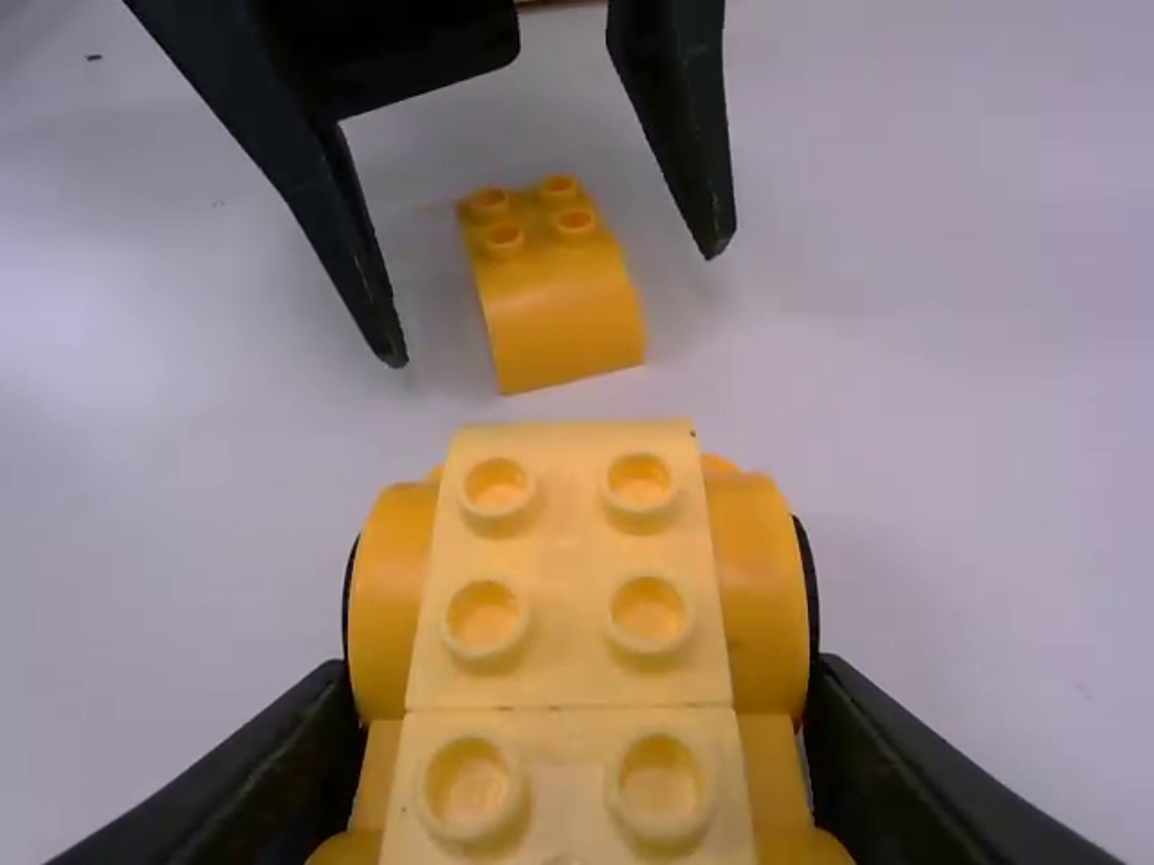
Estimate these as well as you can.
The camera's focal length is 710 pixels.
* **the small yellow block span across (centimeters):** 3.2
